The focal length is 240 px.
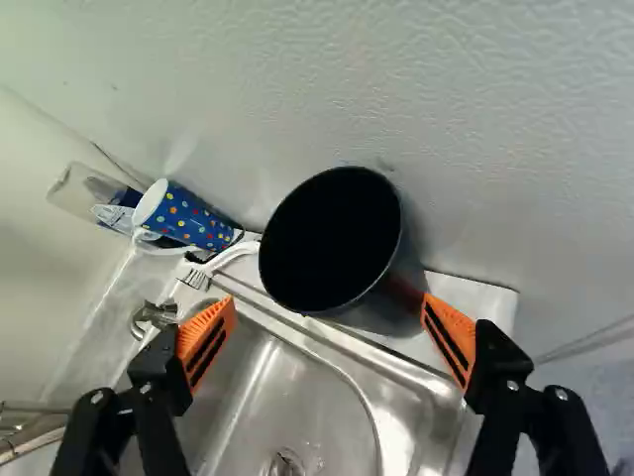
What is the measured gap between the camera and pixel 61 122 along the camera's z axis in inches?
13.11

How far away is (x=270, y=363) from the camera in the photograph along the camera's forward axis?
52.4cm

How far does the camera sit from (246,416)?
501 millimetres

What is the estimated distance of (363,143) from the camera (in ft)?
0.412

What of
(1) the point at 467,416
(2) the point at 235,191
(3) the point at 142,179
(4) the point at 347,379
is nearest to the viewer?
(1) the point at 467,416

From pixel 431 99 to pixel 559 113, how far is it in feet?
0.135

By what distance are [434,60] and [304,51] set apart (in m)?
0.050

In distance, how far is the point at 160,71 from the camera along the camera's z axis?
14.0 cm

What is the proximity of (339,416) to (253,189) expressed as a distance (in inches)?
16.28

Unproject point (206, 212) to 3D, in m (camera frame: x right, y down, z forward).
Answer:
(-0.213, -0.063, 0.417)

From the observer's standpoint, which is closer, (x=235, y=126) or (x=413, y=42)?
(x=413, y=42)

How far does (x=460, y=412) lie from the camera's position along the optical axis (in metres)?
0.189

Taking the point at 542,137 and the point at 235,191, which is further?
the point at 235,191

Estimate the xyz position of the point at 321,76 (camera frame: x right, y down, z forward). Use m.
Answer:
(-0.002, -0.073, 0.099)

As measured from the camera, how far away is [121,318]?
465mm

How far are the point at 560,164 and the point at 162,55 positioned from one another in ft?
0.653

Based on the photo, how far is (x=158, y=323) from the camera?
0.440 meters
